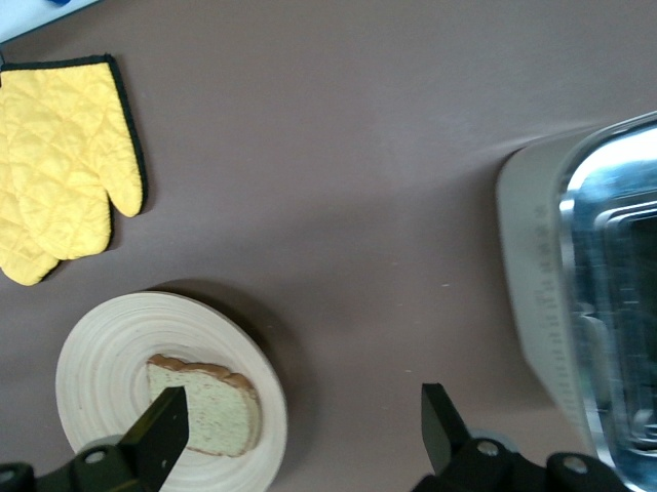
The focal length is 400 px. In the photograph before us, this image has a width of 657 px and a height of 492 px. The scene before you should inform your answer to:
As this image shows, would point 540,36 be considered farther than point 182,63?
No

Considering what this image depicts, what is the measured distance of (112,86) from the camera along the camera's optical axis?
0.45m

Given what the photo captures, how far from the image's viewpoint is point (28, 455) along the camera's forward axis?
58.2cm

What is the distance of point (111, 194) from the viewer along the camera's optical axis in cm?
46.7

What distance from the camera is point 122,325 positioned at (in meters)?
0.48

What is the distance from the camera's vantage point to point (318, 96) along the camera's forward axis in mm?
424

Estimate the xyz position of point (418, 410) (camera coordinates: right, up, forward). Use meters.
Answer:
(0.103, -0.193, 0.467)

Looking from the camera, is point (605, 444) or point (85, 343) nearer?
point (605, 444)

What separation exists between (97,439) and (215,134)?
423 millimetres

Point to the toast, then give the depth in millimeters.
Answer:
(209, 409), 482 millimeters

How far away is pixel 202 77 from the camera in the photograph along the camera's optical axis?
44.1 centimetres

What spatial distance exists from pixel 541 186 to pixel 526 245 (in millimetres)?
66

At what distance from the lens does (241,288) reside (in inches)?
18.85

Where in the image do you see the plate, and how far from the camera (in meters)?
(113,337), 0.487 meters

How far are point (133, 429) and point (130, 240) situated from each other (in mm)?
424

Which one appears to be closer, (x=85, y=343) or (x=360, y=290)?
(x=360, y=290)

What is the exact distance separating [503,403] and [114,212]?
51.4cm

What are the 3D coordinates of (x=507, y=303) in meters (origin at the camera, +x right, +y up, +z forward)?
(0.191, -0.061, 0.428)

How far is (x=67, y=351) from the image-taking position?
0.49 metres
